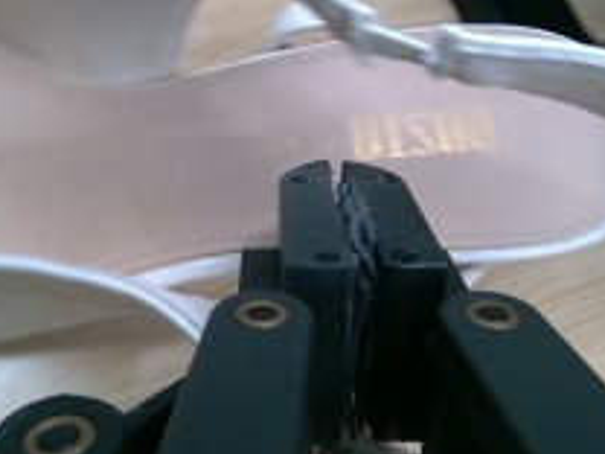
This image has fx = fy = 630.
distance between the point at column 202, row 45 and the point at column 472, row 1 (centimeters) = 9.8
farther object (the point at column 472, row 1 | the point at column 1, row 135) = point at column 472, row 1
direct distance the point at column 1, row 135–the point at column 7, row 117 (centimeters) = 0.5
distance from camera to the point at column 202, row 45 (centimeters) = 18.2
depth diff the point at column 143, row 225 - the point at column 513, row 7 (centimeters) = -6.6
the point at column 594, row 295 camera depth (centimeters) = 20.9
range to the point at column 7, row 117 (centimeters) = 15.2
